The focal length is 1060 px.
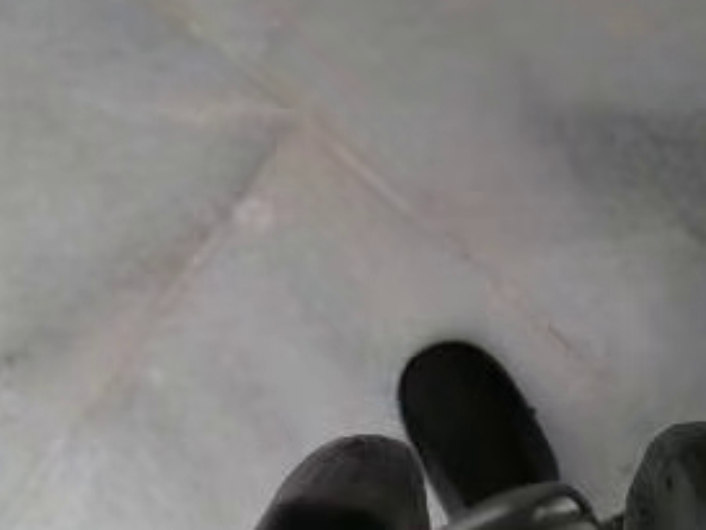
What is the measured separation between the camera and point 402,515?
8.8 cm

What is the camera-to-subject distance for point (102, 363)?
0.649m

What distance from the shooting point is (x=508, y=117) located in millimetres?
631

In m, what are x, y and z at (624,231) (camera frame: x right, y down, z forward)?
(0.161, -0.020, 0.621)

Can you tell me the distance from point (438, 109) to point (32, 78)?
24.2 centimetres

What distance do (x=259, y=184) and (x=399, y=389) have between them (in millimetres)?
147

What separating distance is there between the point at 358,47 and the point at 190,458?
26.5 centimetres

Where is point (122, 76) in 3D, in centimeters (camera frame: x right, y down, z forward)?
(-13.5, -10.9, 65.7)

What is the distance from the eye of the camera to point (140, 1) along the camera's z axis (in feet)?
2.159

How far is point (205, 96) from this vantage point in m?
0.651

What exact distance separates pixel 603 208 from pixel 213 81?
24.3 cm

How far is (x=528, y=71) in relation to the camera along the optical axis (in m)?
0.631

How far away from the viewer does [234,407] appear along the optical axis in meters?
0.639

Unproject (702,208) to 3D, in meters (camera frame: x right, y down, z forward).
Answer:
(0.207, -0.034, 0.616)

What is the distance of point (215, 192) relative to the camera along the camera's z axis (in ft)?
2.123

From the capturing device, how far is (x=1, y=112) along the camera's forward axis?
0.664 m

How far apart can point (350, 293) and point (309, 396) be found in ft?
0.220

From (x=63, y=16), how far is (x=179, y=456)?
27.0 cm
